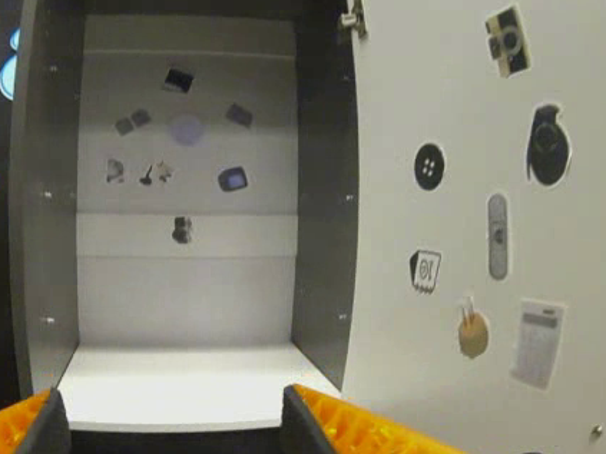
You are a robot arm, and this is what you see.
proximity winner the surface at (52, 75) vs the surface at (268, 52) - the surface at (52, 75)
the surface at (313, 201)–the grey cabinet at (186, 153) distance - 0.212 meters
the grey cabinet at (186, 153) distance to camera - 0.701 meters
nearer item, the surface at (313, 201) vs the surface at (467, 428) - the surface at (467, 428)
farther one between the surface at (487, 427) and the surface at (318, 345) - the surface at (318, 345)
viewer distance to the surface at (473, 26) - 0.288 meters
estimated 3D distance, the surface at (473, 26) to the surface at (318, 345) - 0.491 meters
